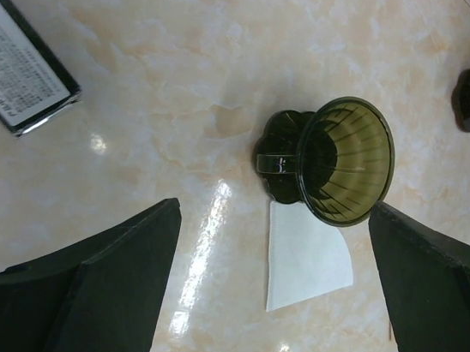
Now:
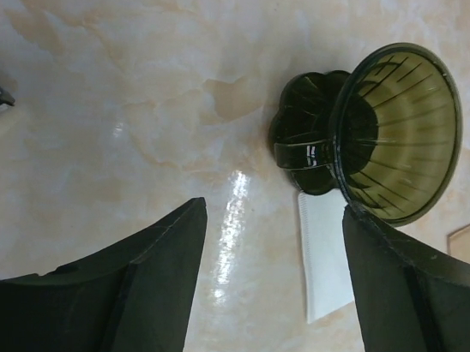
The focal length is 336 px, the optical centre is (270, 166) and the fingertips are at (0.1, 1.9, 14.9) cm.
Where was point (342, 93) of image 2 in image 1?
[308, 124]
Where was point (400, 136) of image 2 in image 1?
[352, 165]
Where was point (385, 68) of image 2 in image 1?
[342, 112]
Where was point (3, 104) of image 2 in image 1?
[70, 102]
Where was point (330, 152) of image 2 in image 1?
[296, 164]
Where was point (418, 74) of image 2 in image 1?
[365, 120]
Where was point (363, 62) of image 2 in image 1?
[325, 106]
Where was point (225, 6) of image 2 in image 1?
[233, 54]
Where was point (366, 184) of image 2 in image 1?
[323, 197]
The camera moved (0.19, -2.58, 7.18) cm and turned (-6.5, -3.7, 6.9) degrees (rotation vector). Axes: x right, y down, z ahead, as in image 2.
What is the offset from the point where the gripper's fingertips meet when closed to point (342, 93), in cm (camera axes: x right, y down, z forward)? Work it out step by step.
Same point in image 1: (308, 124)
Lens distortion: small
With the camera's turn undone = (308, 124) rotated by (6.5, 3.7, -6.9) degrees = (323, 78)
Shift in x = 323 − 342 = -19 px
Pixels from centre = 323 − 270 = 53 px
Depth = (focal length × move right − pixels from centre × move ahead) ÷ shift = (336 × 0.19 − 53 × 7.18) ÷ (-19) = (63.84 − 380.54) ÷ (-19) = -316.7 ÷ (-19) = 16.7 cm
Right of the camera = (x − centre x) × depth ÷ focal length = (342 − 270) × 16.7 ÷ 336 = 3.6 cm
Down from the camera = (y − centre y) × depth ÷ focal length = (93 − 166) × 16.7 ÷ 336 = -3.6 cm
Offset = (right, down, depth) − fingertips = (3.6, -3.6, 16.7) − (0.1, 1.9, 14.9) = (3.5, -5.5, 1.8) cm
If I closed now, would that point be between the fingertips? no
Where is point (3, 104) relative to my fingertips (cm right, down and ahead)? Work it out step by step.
Same point in image 1: (70, 102)
Lens distortion: small
With the camera's turn undone = (70, 102) rotated by (6.5, 3.7, -6.9) degrees = (86, 88)
Shift in x = 86 − 3 = 83 px
Pixels from centre = 86 − 270 = -184 px
Depth = (focal length × move right − pixels from centre × move ahead) ÷ shift = (336 × 0.19 − (-184) × 7.18) ÷ 83 = (63.84 − (-1321.12)) ÷ 83 = 1384.96 ÷ 83 = 16.7 cm
Right of the camera ≈ -13.5 cm
Down from the camera ≈ -3.1 cm
Offset = (right, down, depth) − fingertips = (-13.5, -3.1, 16.7) − (0.1, 1.9, 14.9) = (-13.6, -5.0, 1.8) cm
If I closed now, would that point be between the fingertips? no
